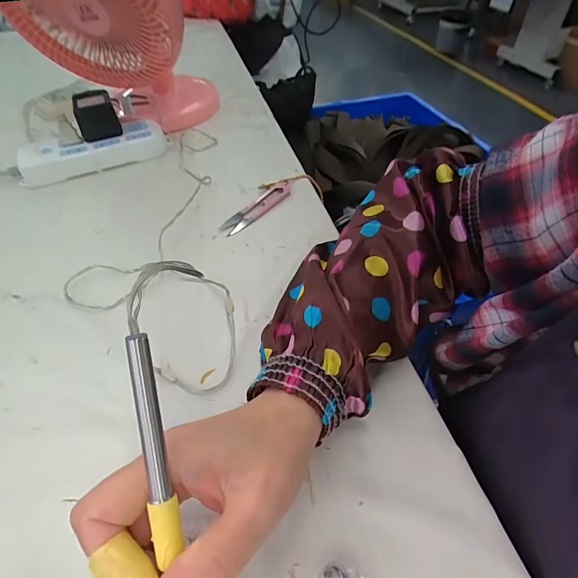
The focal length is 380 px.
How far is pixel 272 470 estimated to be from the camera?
0.550 ft

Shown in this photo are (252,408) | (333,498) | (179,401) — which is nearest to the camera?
(252,408)

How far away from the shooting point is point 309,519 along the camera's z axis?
0.222m

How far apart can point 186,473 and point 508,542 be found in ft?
0.608

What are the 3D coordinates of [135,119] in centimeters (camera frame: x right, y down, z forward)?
(-23.1, -25.5, 56.5)

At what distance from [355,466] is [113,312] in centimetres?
24.1

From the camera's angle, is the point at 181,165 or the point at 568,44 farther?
the point at 568,44

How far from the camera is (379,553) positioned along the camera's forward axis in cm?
20.8

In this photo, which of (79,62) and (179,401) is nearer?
(179,401)

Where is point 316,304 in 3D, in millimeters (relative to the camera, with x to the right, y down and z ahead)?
(18, 10, 243)

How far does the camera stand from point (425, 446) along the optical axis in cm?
24.6

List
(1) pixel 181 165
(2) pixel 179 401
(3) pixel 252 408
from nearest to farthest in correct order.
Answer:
1. (3) pixel 252 408
2. (2) pixel 179 401
3. (1) pixel 181 165

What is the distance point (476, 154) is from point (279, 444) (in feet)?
3.082

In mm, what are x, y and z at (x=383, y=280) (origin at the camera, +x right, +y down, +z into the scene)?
(68, -6, 269)

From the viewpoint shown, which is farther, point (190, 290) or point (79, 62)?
point (79, 62)

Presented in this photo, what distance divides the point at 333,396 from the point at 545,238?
0.528ft

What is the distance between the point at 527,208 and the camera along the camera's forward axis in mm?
240

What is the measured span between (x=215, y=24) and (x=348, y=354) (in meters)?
1.201

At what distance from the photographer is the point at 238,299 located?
13.16 inches

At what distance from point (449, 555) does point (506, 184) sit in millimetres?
225

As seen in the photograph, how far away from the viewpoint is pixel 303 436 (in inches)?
7.43

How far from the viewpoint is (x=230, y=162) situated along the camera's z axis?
0.504 m

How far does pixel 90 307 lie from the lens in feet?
1.116
